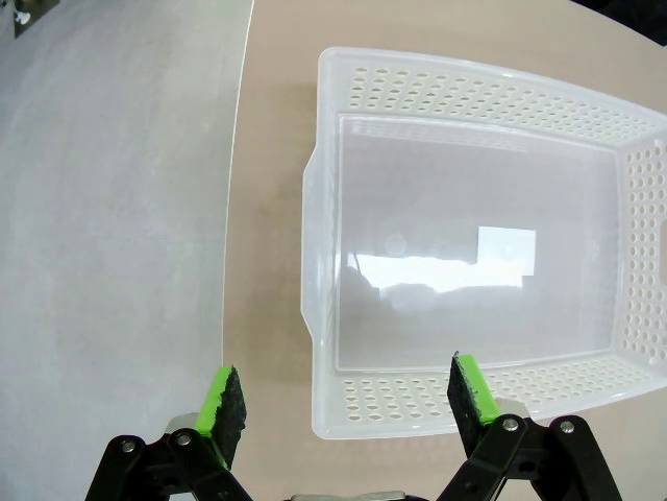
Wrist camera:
is the shallow white plastic lattice basket seen at x=313, y=209 closer than 20 inches to the camera

yes

Depth difference? the surface at x=121, y=294 vs. the surface at x=528, y=215. I need it in inches.

18.2

What's the camera's distance to the surface at x=421, y=438 in inches?

11.0

How far is the surface at x=77, y=429 from me, looking through this camera in inches?

28.1

how about the surface at x=406, y=130, is it farther than 20 inches from the camera

no

